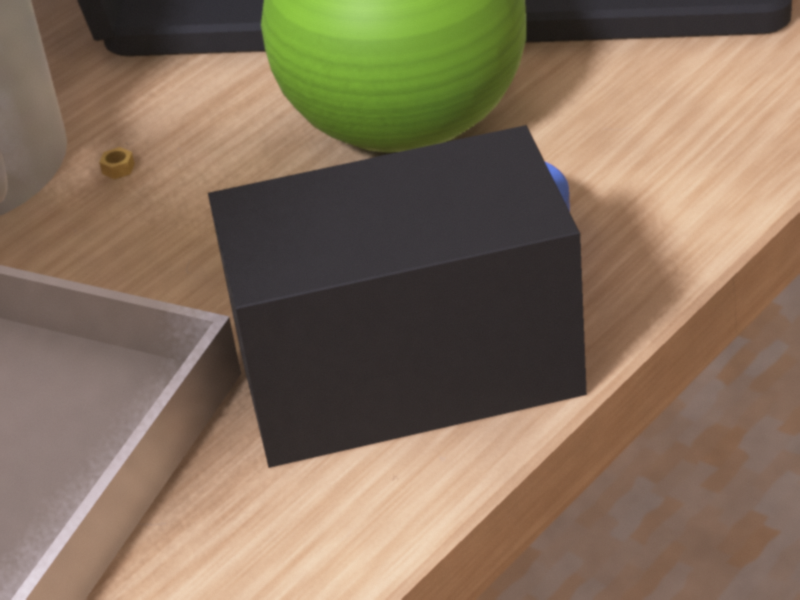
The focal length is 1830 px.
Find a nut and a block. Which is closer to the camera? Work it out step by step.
Nut: pixel (117, 163), depth ≈ 58.9 cm
Block: pixel (403, 293), depth ≈ 45.8 cm
Compare the depths: 45.8 < 58.9
Answer: block
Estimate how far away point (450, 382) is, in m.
0.481
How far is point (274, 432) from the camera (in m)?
0.478
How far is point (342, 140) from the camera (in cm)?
57.0
